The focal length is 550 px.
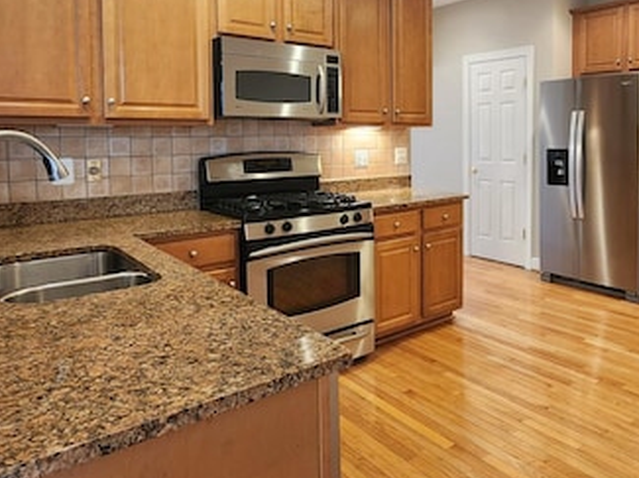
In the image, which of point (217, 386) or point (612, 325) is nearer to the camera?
point (217, 386)

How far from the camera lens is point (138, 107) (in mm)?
2693

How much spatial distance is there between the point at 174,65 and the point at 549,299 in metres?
3.03

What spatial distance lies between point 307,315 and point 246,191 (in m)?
0.80

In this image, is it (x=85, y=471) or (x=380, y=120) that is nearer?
(x=85, y=471)

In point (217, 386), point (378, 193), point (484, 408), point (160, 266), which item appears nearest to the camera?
point (217, 386)

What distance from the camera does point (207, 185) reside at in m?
3.10

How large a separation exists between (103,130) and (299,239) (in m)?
1.12

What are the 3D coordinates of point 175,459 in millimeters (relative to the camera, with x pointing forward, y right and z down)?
(942, -203, 324)

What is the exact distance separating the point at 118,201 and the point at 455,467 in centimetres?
202

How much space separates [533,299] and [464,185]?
1738 mm

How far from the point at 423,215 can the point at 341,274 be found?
702mm

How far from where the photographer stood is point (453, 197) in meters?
3.50

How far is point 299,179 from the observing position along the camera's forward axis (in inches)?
133

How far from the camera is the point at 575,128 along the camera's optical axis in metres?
3.88

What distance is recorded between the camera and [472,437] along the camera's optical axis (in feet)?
7.74

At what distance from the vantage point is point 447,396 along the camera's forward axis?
2.72 m

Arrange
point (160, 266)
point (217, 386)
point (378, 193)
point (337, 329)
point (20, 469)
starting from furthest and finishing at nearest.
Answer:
point (378, 193) → point (337, 329) → point (160, 266) → point (217, 386) → point (20, 469)

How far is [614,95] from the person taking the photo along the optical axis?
3.59 m

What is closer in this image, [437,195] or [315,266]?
[315,266]

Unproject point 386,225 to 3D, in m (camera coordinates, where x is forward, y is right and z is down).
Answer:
(3.21, 0.41, -0.09)

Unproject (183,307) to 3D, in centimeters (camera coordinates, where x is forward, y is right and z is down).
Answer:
(137, -29, 15)

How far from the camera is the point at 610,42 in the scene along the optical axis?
13.1 ft
